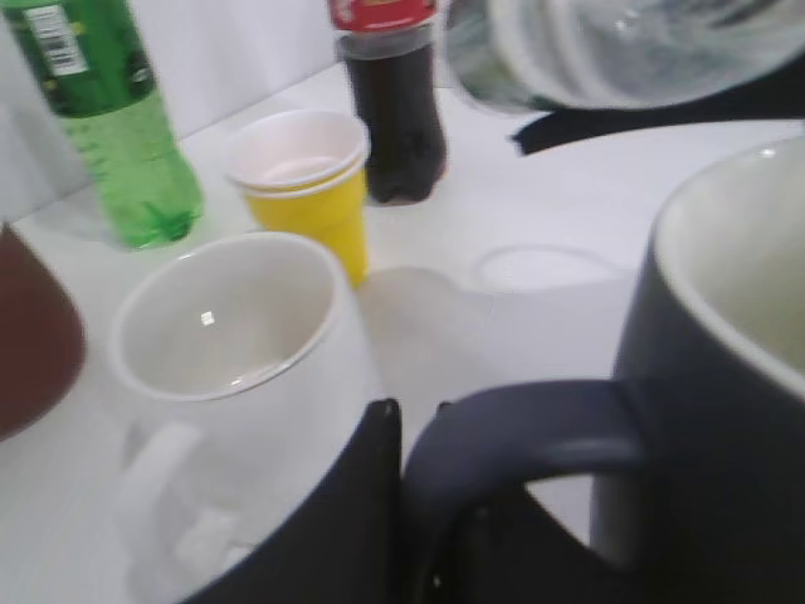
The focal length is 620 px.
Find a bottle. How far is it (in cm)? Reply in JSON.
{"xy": [82, 49], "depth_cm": 31.9}
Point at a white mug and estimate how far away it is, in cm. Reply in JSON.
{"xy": [242, 352], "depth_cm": 27.6}
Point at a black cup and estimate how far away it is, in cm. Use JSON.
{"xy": [692, 439], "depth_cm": 7.3}
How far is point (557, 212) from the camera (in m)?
0.375
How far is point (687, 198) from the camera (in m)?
0.096
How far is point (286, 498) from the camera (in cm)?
22.0
